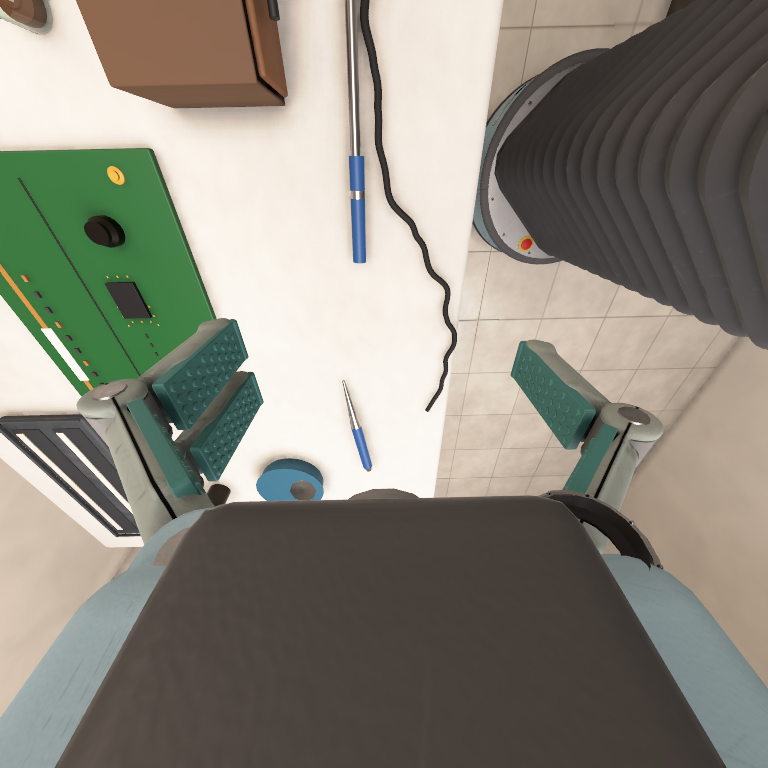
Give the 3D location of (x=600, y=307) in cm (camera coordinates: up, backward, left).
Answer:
(35.4, -133.1, -100.3)

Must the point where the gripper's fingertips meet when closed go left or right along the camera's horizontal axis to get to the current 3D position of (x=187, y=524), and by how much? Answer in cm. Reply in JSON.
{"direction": "left", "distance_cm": 3.1}

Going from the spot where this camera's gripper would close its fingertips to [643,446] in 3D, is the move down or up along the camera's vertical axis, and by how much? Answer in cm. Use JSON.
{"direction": "down", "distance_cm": 2.8}

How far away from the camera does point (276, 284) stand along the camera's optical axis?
1.692 ft

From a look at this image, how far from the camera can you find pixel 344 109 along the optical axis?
0.384 meters

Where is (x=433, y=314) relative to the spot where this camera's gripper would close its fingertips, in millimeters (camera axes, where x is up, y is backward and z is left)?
(123, -420, -96)

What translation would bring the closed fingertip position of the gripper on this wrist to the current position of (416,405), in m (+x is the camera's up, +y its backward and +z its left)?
(-0.062, -0.551, -0.078)

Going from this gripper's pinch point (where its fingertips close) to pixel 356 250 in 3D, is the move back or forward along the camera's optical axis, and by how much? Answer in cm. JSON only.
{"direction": "forward", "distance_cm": 33.3}

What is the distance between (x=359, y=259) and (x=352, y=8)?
0.858 ft

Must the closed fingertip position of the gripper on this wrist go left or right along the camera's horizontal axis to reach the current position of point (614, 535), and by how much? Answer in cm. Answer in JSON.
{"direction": "right", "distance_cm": 3.6}

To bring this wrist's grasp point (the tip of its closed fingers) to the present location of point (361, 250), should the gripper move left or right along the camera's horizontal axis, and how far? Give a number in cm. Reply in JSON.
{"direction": "left", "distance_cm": 3.6}

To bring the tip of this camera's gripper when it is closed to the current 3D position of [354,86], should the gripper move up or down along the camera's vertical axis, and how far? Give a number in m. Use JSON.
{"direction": "up", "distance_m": 0.356}

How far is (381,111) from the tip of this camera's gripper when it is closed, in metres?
0.428

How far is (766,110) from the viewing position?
0.256m

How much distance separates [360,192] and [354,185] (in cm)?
1.2

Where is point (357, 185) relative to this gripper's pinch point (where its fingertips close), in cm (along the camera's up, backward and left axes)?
(27.5, -28.1, 3.8)

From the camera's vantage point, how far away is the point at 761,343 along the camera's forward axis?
0.411 metres

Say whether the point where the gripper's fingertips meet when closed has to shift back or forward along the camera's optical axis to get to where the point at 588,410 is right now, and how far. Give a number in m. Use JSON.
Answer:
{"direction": "back", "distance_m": 0.044}

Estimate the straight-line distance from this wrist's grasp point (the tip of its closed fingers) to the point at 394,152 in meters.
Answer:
0.425
